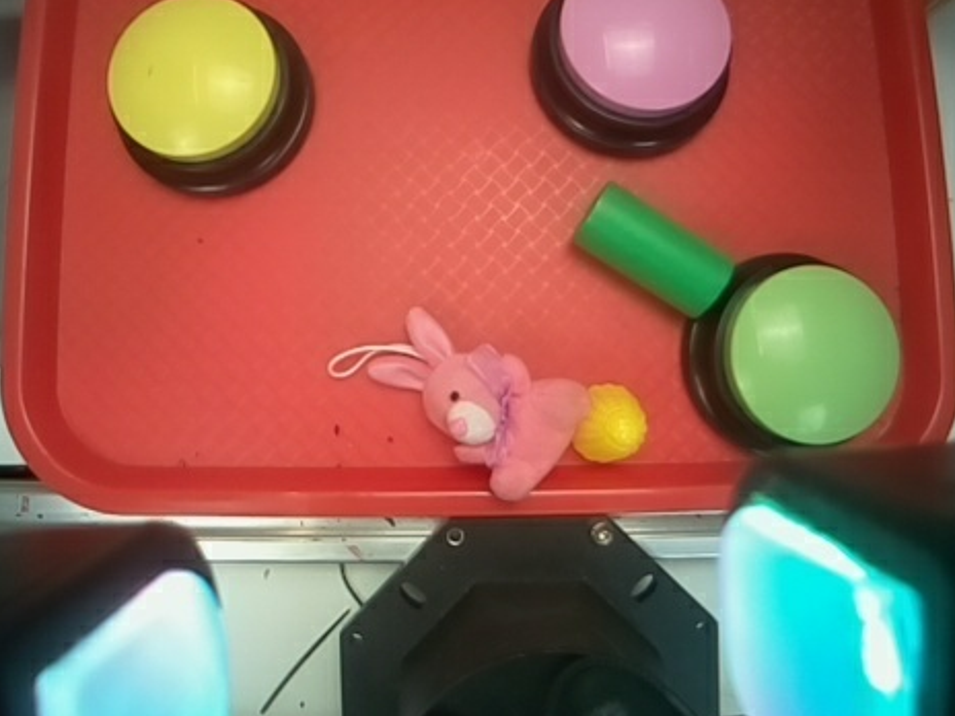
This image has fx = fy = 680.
Does the dark green cylinder measure less than 0.046 m from side to side? True or false? -> True
What is the length of the dark green cylinder at its widest or tallest, whichever is longer? -> 0.06 m
The pale green button at x=811, y=350 or the red tray: which one is farther away from the camera? -> The red tray
Could you tell me how far apart the yellow button at x=194, y=75 and the pale green button at x=811, y=350 really are? -> 0.27 m
